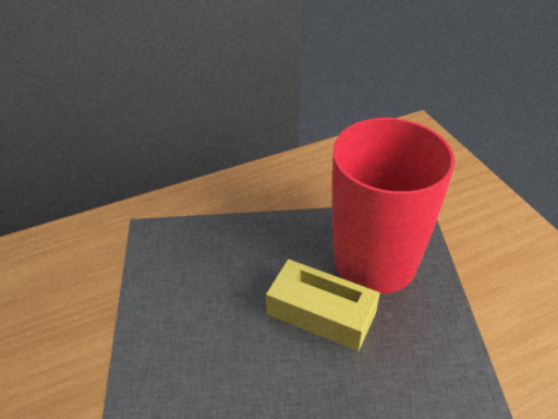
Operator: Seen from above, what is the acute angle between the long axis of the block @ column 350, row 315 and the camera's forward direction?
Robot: approximately 64°
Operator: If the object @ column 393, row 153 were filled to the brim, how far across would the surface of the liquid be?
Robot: approximately 3.1 inches
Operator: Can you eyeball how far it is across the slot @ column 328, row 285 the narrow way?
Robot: approximately 0.4 inches
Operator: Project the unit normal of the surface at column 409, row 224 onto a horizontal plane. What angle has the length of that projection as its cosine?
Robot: approximately 3°
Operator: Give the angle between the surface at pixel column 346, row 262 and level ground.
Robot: approximately 84°
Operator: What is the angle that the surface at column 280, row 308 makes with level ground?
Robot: approximately 90°
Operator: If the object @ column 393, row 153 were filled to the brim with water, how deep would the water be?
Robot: approximately 4.4 inches
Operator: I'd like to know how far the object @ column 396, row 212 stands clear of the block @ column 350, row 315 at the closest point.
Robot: approximately 0.5 inches
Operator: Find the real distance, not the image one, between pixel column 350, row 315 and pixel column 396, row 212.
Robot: approximately 3.3 inches
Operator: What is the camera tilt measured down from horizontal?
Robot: approximately 44°
